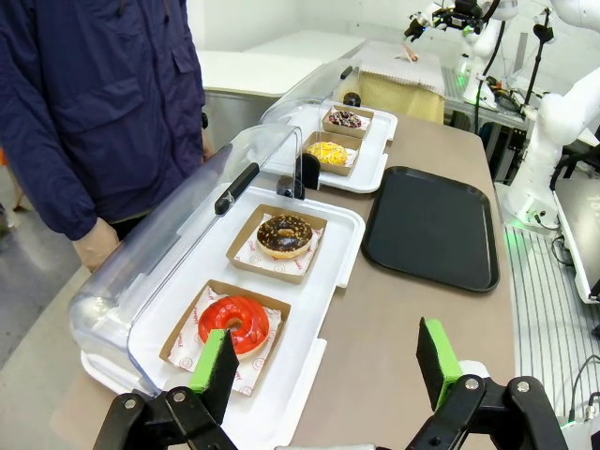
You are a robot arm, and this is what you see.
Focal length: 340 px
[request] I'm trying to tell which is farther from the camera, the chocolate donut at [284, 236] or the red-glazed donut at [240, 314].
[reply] the chocolate donut
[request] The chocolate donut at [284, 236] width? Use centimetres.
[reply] ~9.0 centimetres
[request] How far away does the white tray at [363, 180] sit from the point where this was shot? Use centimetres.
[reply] ~74.5 centimetres
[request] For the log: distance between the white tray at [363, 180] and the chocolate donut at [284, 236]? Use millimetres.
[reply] ~276 millimetres
